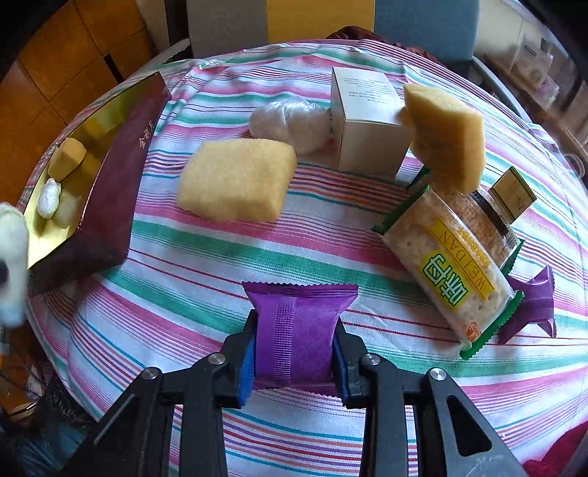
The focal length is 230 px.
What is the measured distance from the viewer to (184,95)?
0.238m

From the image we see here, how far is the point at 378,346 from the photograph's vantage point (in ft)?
0.395

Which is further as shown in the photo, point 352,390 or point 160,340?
point 160,340

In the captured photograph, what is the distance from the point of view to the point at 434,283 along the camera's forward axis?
0.115 m

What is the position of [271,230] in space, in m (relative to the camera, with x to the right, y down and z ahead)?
(-0.015, -0.018, 0.152)

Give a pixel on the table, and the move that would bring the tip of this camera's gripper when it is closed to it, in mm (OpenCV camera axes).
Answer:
(257, 257), offset (-24, -36, 16)

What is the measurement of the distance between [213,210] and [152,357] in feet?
0.359

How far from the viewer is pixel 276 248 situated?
14.7 centimetres

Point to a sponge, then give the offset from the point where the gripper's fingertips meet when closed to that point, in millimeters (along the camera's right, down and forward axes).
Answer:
(237, 180), offset (-34, -82, -3)

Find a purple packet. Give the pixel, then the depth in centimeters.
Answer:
[297,326], 9.2 centimeters

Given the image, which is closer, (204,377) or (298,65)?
(204,377)

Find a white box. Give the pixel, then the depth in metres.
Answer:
(365, 121), 0.120 metres

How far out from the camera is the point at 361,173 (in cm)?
16.5

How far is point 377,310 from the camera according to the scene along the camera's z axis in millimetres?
128

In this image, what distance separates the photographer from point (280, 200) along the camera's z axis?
134 mm

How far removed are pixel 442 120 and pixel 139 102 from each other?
27.3 cm

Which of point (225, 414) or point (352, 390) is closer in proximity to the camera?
point (352, 390)

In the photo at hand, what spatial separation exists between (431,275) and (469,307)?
0.109 feet

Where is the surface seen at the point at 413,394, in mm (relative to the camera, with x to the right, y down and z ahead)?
(44, 51, 63)

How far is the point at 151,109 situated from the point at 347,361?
0.991 feet

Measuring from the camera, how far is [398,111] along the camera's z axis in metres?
0.123
